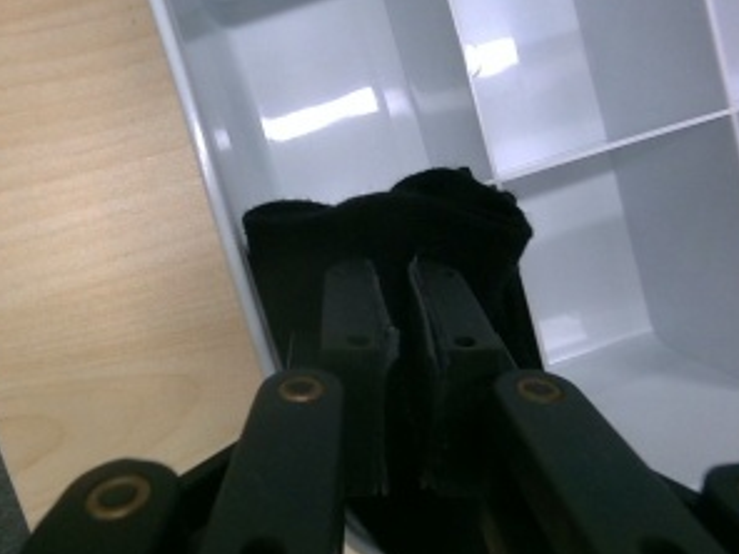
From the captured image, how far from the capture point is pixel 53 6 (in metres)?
0.16

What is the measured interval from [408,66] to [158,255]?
0.10m

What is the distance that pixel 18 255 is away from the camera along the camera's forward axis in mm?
168

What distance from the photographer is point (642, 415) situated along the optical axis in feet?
0.52

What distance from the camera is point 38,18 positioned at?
0.526ft

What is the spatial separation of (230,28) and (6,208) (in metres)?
0.09

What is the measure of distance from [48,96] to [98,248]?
1.98 inches

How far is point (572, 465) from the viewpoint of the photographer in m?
0.06

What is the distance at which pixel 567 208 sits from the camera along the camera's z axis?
188 mm

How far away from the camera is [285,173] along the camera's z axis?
17.5cm

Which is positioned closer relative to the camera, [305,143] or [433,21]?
[433,21]

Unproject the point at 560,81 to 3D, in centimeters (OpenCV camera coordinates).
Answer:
(6.4, -6.6, 18.4)

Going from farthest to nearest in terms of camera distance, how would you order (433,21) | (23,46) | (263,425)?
(23,46), (433,21), (263,425)

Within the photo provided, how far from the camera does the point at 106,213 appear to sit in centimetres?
17.0

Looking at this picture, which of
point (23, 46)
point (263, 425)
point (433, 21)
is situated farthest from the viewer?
point (23, 46)

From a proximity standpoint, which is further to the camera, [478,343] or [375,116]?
[375,116]

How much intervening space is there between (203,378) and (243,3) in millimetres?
123

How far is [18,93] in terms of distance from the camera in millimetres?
162

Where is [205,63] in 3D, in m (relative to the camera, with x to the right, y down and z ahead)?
(-0.039, -0.051, 0.126)

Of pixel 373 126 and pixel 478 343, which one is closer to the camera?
pixel 478 343

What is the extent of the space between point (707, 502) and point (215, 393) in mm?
152

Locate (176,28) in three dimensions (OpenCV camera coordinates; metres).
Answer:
(-0.037, -0.048, 0.101)

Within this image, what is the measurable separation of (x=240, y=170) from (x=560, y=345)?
0.12 metres
